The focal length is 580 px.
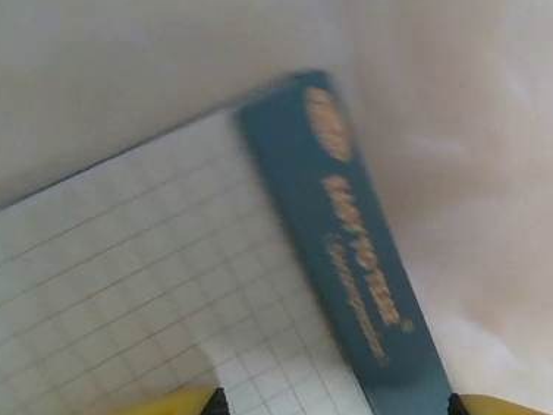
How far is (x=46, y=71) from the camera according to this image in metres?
0.090

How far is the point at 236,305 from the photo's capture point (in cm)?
10.4

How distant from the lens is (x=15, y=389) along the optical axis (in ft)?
0.320

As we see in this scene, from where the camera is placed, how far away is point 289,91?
99 millimetres

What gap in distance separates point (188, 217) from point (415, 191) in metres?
0.043

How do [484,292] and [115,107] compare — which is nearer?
[115,107]

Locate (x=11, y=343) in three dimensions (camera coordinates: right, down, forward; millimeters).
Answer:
(-42, 22, 96)

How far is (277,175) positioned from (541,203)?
0.058m

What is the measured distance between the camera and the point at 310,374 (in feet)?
0.363

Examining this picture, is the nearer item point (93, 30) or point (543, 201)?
point (93, 30)

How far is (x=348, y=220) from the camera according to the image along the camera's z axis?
0.348 ft

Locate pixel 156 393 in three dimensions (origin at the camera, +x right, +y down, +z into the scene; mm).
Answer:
(-21, 33, 103)

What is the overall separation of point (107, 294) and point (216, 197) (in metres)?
0.024

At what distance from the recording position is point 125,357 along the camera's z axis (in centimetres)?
10.1

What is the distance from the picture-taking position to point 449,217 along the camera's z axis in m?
0.112

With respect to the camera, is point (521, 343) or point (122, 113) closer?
point (122, 113)

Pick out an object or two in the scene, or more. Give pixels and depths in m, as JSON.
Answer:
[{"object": "grid-paper notebook", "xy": [137, 294], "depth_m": 0.100}]
